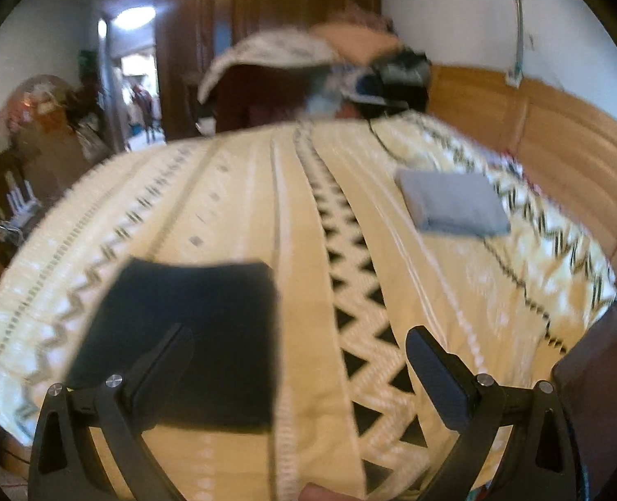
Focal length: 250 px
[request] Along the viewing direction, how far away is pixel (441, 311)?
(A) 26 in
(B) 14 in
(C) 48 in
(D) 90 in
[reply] (B)
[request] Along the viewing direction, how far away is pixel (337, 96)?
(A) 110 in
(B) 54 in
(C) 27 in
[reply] (B)
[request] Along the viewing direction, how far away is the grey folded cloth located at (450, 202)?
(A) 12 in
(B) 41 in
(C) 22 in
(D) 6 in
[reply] (C)
